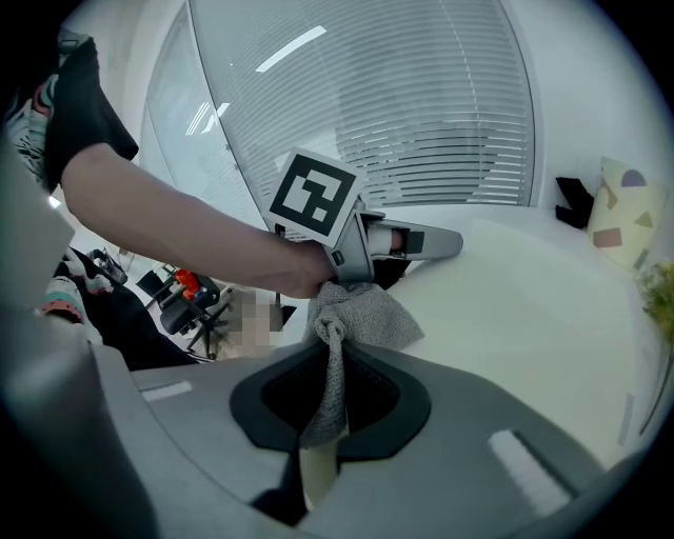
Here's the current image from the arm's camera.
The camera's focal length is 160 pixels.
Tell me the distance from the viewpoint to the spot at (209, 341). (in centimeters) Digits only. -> 121.0
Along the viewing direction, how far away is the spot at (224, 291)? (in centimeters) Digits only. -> 184.0
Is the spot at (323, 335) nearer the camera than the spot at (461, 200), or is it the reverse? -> spot at (323, 335)
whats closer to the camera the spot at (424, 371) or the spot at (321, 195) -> spot at (424, 371)
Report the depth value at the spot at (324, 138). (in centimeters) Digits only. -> 44.6
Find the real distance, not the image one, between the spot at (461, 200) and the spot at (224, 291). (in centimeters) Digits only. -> 240.6
